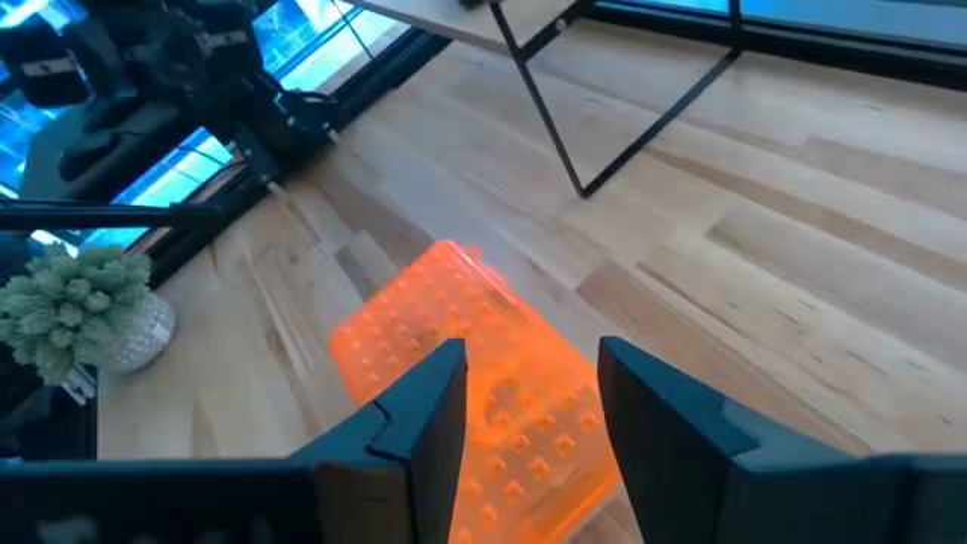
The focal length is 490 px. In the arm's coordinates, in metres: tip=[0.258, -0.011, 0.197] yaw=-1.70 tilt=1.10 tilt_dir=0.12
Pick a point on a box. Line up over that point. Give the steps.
Box: pixel (484, 389)
Going straight down, the gripper lands at: (688, 535)
Gap right in the picture ≈ -0.087 m
Gap up in the picture ≈ 0.072 m
Picture right, in the arm's axes = (cos(yaw), sin(yaw)) = (cos(-1.70), sin(-1.70)) = (-0.129, -0.992)
Picture up, in the arm's axes = (-sin(yaw), cos(yaw)) = (0.992, -0.129)
Move = gap right · picture right + gap up · picture up = -0.087 · (-0.129, -0.992) + 0.072 · (0.992, -0.129) = (0.083, 0.077) m
Target = tip + move = (0.258, -0.011) + (0.083, 0.077) = (0.341, 0.066) m
Length of the move = √(0.083² + 0.077²) = 0.113 m
Lined up before the move (within 0.02 m)? 0.113 ≥ 0.02, so no
